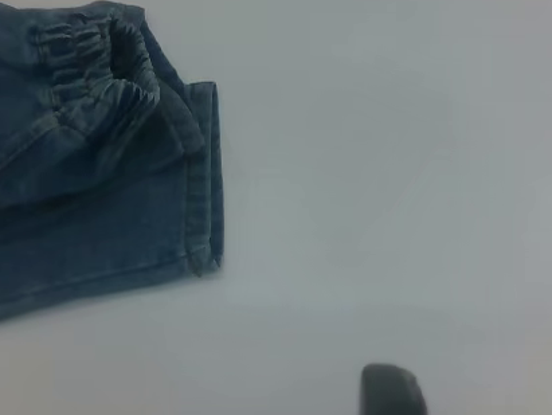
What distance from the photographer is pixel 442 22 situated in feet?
2.140

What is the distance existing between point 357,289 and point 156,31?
281 mm

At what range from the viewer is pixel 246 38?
63.9 cm

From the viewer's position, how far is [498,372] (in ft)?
1.510

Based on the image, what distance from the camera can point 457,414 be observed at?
0.445 metres

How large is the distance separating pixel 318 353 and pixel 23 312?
0.173 metres

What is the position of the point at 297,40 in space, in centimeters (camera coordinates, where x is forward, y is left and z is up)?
(63.8, -1.7, 13.0)

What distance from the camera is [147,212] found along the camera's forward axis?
51.2 centimetres

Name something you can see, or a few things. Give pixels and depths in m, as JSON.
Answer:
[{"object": "pants", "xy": [12, 181], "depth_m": 0.466}]

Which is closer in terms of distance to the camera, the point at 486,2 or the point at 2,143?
the point at 2,143

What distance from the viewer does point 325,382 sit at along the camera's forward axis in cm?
45.5

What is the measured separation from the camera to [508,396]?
1.482 feet

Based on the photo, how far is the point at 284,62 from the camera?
622 mm

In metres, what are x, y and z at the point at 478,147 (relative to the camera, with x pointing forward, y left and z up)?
(0.567, -0.140, 0.042)

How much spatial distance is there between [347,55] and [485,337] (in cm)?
25.3

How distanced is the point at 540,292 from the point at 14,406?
308 millimetres

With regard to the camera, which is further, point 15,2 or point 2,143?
point 15,2
